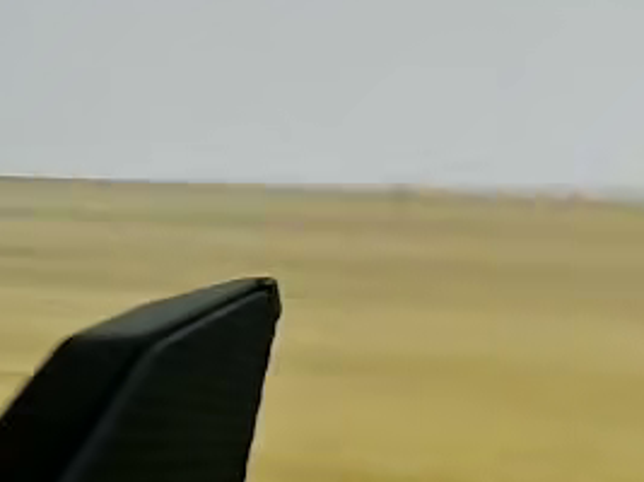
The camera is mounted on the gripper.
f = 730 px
<question>How far back from the lens is the spot at pixel (x=184, y=379)?</question>
<answer>Approximately 0.081 meters.</answer>
<question>How far back from the lens is the spot at pixel (x=498, y=360)?</question>
<answer>Approximately 0.425 meters.</answer>
<question>How far back from the lens is the spot at pixel (x=242, y=348)?</question>
<answer>Approximately 0.097 meters.</answer>
<question>How far back from the lens is the spot at pixel (x=401, y=360)?</question>
<answer>Approximately 0.442 meters.</answer>
<question>How far back from the lens is the spot at pixel (x=186, y=324)?</question>
<answer>Approximately 0.084 meters.</answer>
<question>How far back from the lens is the spot at pixel (x=394, y=396)?</question>
<answer>Approximately 0.404 meters.</answer>
<question>Camera-to-spot at pixel (x=401, y=198) range?</question>
<answer>It's 0.773 meters away.</answer>
